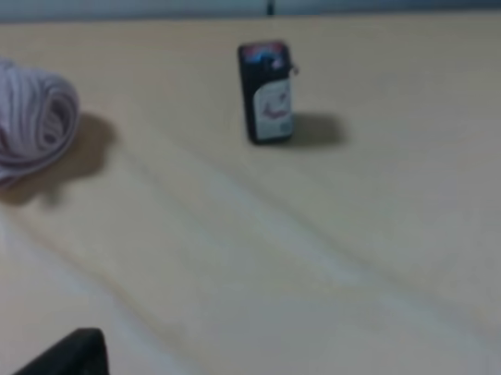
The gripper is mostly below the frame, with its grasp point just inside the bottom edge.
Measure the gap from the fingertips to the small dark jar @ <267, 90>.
Distance is 37.9 centimetres.
